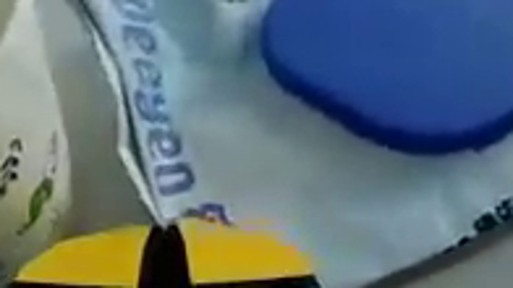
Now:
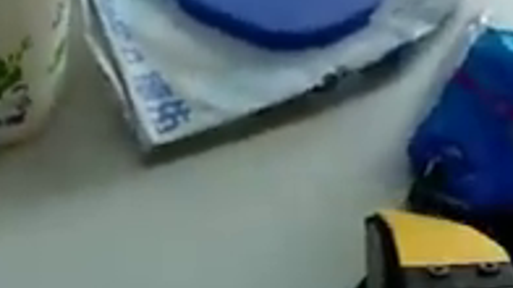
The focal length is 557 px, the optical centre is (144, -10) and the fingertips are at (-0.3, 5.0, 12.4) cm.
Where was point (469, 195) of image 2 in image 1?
out of view
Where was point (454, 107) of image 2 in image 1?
out of view
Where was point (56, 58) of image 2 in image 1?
[33, 211]
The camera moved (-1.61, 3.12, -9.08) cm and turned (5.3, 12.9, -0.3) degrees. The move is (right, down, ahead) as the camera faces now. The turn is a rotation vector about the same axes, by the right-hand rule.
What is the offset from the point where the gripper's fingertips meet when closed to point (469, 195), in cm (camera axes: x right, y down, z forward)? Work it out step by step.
Same point in image 1: out of view, so can't triangulate
Estimated depth ≈ 16.8 cm
Right of the camera ≈ 11.9 cm
Down from the camera ≈ 7.5 cm
From the fingertips = (right, down, depth) − fingertips = (11.9, 7.5, 16.8) − (-0.3, 5.0, 12.4) = (12.2, 2.5, 4.4) cm
Between the fingers? no
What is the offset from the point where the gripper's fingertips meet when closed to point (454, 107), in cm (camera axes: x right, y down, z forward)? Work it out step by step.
Same point in image 1: out of view, so can't triangulate
Estimated depth ≈ 18.4 cm
Right of the camera ≈ 11.7 cm
Down from the camera ≈ 4.4 cm
From the fingertips = (right, down, depth) − fingertips = (11.7, 4.4, 18.4) − (-0.3, 5.0, 12.4) = (12.0, -0.6, 6.0) cm
Between the fingers? no
